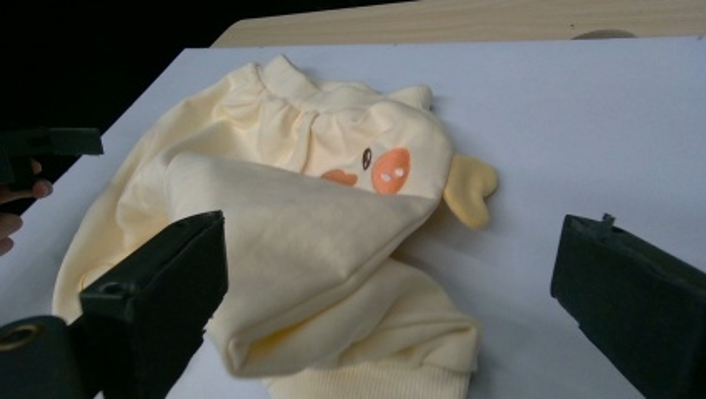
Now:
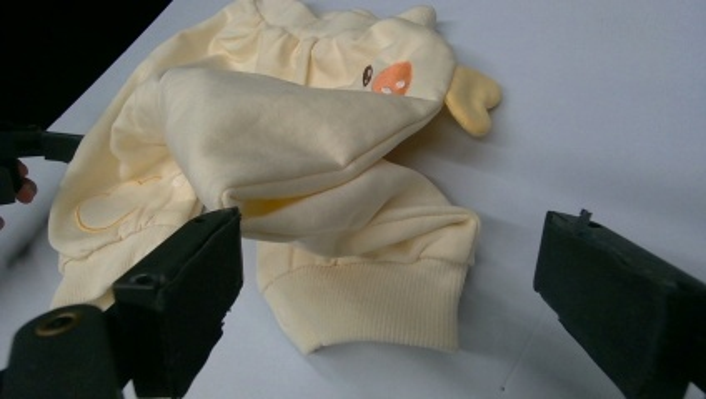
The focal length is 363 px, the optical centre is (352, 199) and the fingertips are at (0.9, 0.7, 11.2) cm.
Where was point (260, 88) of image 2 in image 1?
[263, 194]
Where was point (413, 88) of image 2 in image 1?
[412, 182]
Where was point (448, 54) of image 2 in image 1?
[445, 143]
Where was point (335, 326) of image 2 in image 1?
out of view
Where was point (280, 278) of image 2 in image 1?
[284, 378]
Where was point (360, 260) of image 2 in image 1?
[363, 365]
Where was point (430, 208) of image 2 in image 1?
[431, 315]
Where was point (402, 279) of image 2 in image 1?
[405, 386]
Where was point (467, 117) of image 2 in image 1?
[464, 211]
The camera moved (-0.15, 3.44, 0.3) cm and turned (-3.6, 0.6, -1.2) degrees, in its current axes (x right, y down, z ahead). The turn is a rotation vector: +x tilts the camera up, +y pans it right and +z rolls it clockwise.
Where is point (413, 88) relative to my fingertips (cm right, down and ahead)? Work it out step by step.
Same point in image 1: (412, 182)
Lens distortion: small
Corrected for the turn = (412, 182) rotated by (3.6, -0.6, 1.2) degrees = (409, 160)
Disparity in y = 160 - 88 = 72 px
Pixels from centre = 160 - 199 = -39 px
Depth = (focal length · move down - pixels from centre · move ahead) / disparity = (363 · 3.44 - (-39) · 0.3) / 72 = (1248.72 - (-11.7)) / 72 = 1260.42 / 72 = 17.5 cm
Right of the camera = (x - centre x) · depth / focal length = (413 - 352) · 17.5 / 363 = 2.9 cm
Down from the camera = (y - centre y) · depth / focal length = (88 - 199) · 17.5 / 363 = -5.4 cm
Offset = (right, down, depth) - fingertips = (2.9, -5.4, 17.5) - (0.9, 0.7, 11.2) = (2.0, -6.1, 6.3) cm
Is that point where the fingertips would close? no
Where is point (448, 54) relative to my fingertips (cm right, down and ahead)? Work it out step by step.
Same point in image 1: (445, 143)
Lens distortion: small
Corrected for the turn = (445, 143) rotated by (3.6, -0.6, 1.2) degrees = (443, 122)
Disparity in y = 122 - 54 = 68 px
Pixels from centre = 122 - 199 = -77 px
Depth = (focal length · move down - pixels from centre · move ahead) / disparity = (363 · 3.44 - (-77) · 0.3) / 68 = (1248.72 - (-23.1)) / 68 = 1271.82 / 68 = 18.7 cm
Right of the camera = (x - centre x) · depth / focal length = (448 - 352) · 18.7 / 363 = 4.9 cm
Down from the camera = (y - centre y) · depth / focal length = (54 - 199) · 18.7 / 363 = -7.5 cm
Offset = (right, down, depth) - fingertips = (4.9, -7.5, 18.7) - (0.9, 0.7, 11.2) = (4.0, -8.2, 7.5) cm
Is that point where the fingertips would close? no
